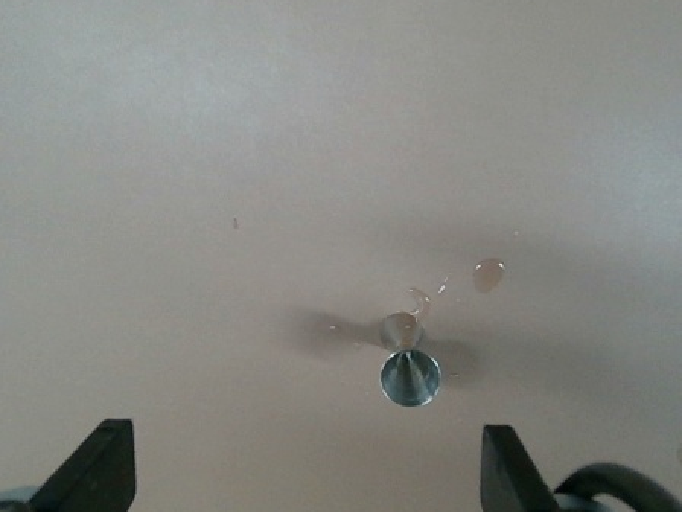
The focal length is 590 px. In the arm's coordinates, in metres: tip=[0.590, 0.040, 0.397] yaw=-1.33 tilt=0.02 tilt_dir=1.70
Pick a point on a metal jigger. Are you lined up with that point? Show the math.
Metal jigger: at (410, 377)
Where the gripper would land: (345, 258)
Gap right in the image ~ 0.053 m
Gap up in the image ~ -0.084 m
Image right, in the arm's axes = (cos(yaw), sin(yaw)) = (cos(-1.33), sin(-1.33)) = (0.238, -0.971)
Image up, in the arm's axes = (-sin(yaw), cos(yaw)) = (0.971, 0.238)
Move = gap right * image right + gap up * image up = 0.053 * (0.238, -0.971) + (-0.084) * (0.971, 0.238) = (-0.069, -0.071) m
Goal = tip + move = (0.590, 0.040) + (-0.069, -0.071) = (0.521, -0.031) m
Distance to move = sqrt((-0.069)**2 + (-0.071)**2) = 0.099 m
Lined up (within 0.02 m)? 0.099 >= 0.02, so no
